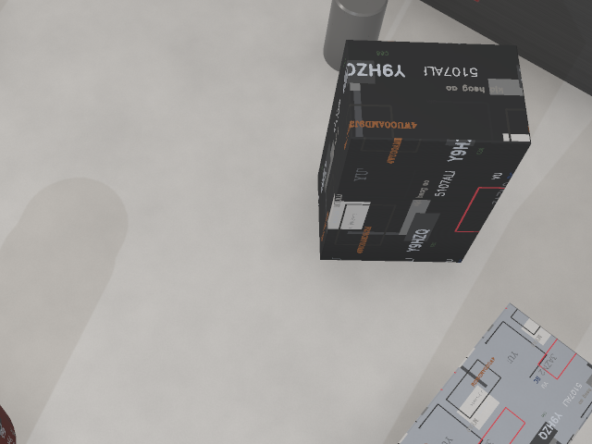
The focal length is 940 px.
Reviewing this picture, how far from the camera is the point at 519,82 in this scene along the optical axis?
509 mm

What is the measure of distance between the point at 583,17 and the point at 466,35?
105 millimetres

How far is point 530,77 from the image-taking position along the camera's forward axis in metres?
0.704

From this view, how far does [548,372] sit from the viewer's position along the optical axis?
1.399 feet

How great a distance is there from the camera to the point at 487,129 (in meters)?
0.493

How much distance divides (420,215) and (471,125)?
0.087 meters

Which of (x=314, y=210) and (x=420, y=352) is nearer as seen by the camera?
(x=420, y=352)

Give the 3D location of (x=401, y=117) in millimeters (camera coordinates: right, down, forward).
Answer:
(56, -55, 492)

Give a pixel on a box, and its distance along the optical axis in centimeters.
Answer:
(418,149), 49.6 centimeters

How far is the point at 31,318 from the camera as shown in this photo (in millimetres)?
589

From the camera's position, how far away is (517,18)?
2.194 ft

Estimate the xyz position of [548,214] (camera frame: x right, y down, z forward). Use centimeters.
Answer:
(17.5, -0.5, 65.3)

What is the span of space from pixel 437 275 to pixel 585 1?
0.673 ft

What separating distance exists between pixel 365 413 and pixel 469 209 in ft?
0.461

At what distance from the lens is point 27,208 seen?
0.623 m

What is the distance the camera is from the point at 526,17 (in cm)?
66.2

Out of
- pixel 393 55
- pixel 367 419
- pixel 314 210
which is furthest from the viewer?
pixel 314 210

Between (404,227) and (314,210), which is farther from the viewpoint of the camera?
(314,210)
